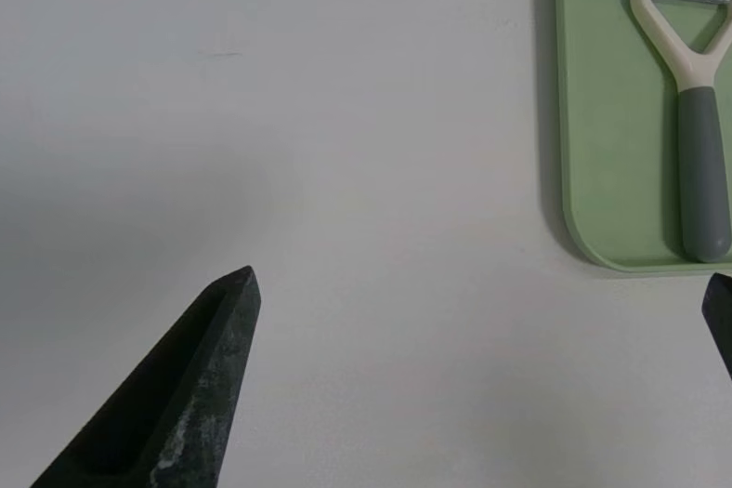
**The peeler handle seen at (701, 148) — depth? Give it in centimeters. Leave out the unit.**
28.9

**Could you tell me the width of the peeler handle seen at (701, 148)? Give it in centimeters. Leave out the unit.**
2.1

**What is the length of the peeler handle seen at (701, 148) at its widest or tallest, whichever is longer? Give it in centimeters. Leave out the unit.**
8.5

